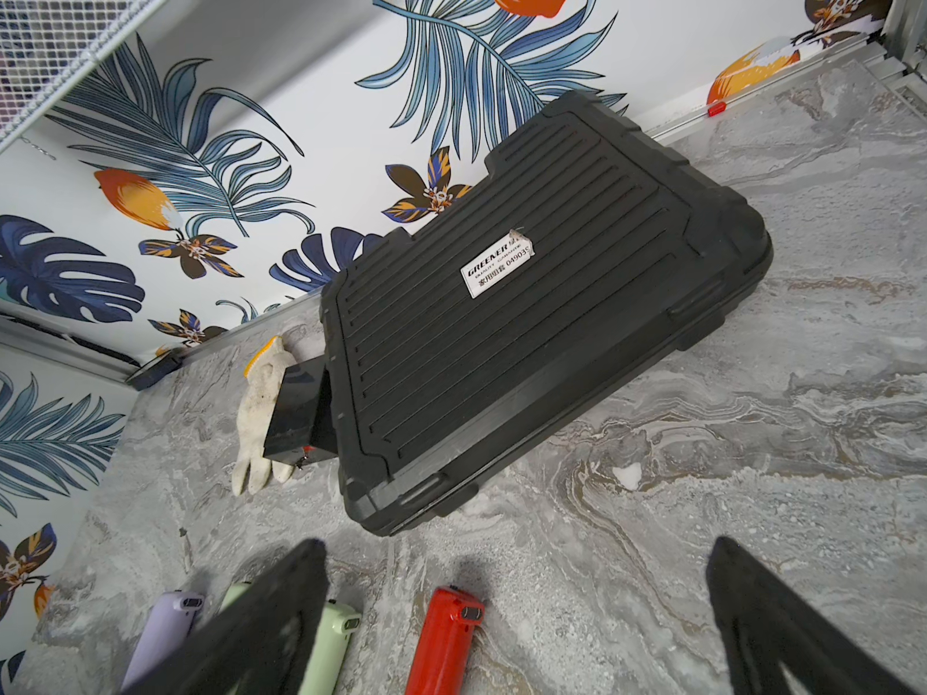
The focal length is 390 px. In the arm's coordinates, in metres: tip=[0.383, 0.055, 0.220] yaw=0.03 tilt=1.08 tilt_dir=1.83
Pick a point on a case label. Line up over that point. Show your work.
Case label: at (504, 256)
Spot straight below the gripper: (648, 591)
Gap right in the picture ~ -0.071 m
Gap up in the picture ~ 0.231 m
Picture right, in the arm's axes = (cos(yaw), sin(yaw)) = (cos(0.03), sin(0.03)) = (1.000, 0.030)
Picture up, in the arm's axes = (-sin(yaw), cos(yaw)) = (-0.030, 1.000)
Move = gap right * picture right + gap up * picture up = -0.071 * (1.000, 0.030) + 0.231 * (-0.030, 1.000) = (-0.078, 0.229) m
Target = tip + move = (0.383, 0.055) + (-0.078, 0.229) = (0.305, 0.284) m
Distance to move = sqrt((-0.078)**2 + 0.229**2) = 0.242 m
Lined up already (within 0.02 m)? 0.242 >= 0.02, so no
